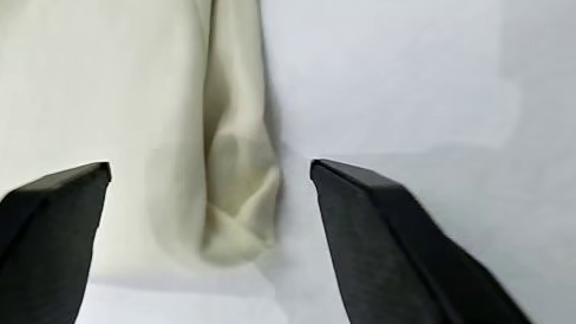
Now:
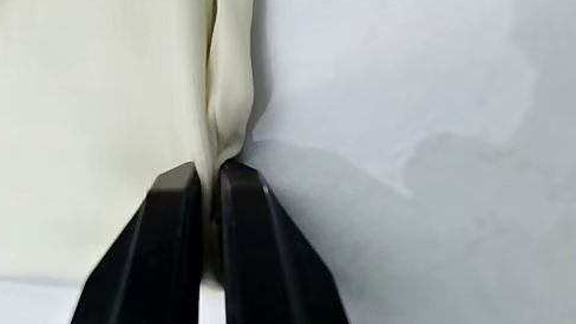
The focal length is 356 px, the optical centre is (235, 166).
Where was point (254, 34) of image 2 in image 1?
[270, 96]
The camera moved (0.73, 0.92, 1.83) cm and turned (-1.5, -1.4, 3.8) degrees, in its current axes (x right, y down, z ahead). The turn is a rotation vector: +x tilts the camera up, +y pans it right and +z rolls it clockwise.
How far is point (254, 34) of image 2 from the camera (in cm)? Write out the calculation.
Match in image 1: (270, 96)
Lens distortion: small
With the camera's turn undone = (270, 96) rotated by (1.5, 1.4, -3.8) degrees = (274, 84)
Disparity in y = 84 - 34 = 50 px
Pixels from centre = 84 - 166 = -82 px
Depth = (focal length * move down - pixels from centre * move ahead) / disparity = (356 * 0.92 - (-82) * 1.83) / 50 = (327.52 - (-150.06)) / 50 = 477.58 / 50 = 9.6 cm
